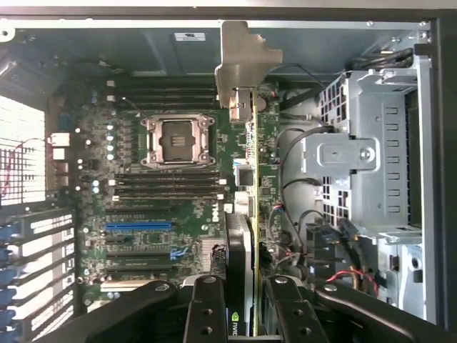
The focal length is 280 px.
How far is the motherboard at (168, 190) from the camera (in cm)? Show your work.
Physical size: about 28.0 cm
Edges: (76, 196), (276, 184)
Size in pixels = sqrt((276 - 76)^2 + (196 - 184)^2) = 200 px
Distance from the camera = focal length * physical size / size in pixels = 280 * 28.0 / 200 = 39.2 cm
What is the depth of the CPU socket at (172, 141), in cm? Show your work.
Physical size: about 8.4 cm
Edges: (147, 141), (208, 141)
Size in pixels = 208 - 147 = 61 px
Distance from the camera = focal length * physical size / size in pixels = 280 * 8.4 / 61 = 38.6 cm
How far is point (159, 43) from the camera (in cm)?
30.0
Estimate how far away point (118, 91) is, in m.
0.38
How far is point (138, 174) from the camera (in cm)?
38.7
